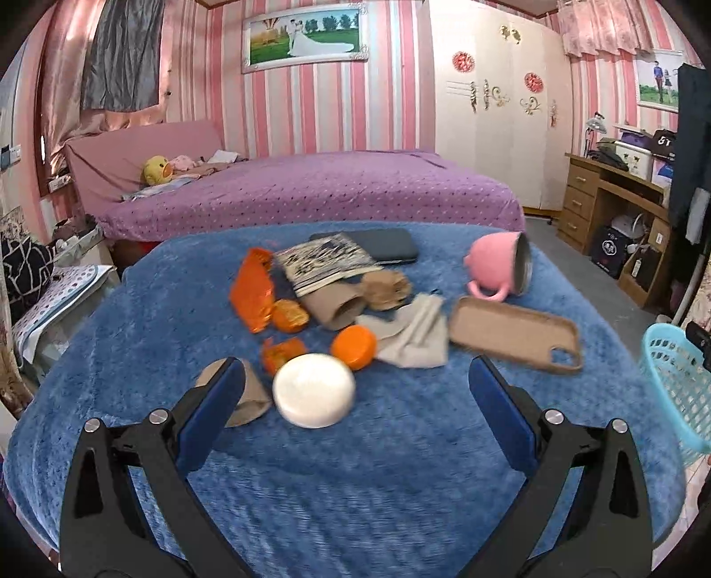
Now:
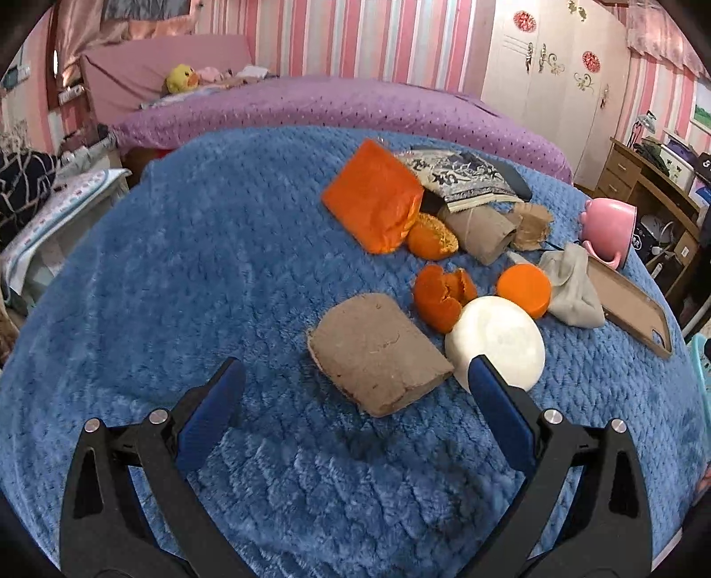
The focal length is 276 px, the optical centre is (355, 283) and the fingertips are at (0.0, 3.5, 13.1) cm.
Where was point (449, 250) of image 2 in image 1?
[298, 324]
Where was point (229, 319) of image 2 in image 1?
[165, 376]
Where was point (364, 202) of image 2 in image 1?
[247, 298]
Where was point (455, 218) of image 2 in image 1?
[307, 298]
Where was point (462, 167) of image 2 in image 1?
[326, 253]
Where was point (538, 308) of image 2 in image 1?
[356, 360]
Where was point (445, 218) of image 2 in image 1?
[301, 300]
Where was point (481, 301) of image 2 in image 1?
[297, 360]
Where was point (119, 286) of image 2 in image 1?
[108, 359]
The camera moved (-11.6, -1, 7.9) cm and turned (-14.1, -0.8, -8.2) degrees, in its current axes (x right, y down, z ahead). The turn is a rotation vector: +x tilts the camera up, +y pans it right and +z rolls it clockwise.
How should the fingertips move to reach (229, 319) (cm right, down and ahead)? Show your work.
Same point in image 1: (165, 376)
Lens distortion: too large to triangulate
Depth ≈ 14.0 cm
Right of the camera ≈ -7.0 cm
Down from the camera ≈ 2.0 cm
Offset = (right, down, depth) − fingertips = (-7.0, 2.0, 14.0) − (0.0, 3.5, 13.1) = (-7.0, -1.5, 0.9) cm
Between the fingers? no
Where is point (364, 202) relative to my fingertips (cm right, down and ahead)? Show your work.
Same point in image 1: (247, 298)
Lens distortion: too large to triangulate
Depth ≈ 19.9 cm
Right of the camera ≈ 0.7 cm
Down from the camera ≈ -6.0 cm
Offset = (right, down, depth) − fingertips = (0.7, -6.0, 19.9) − (0.0, 3.5, 13.1) = (0.7, -9.5, 6.8) cm
Between the fingers? no
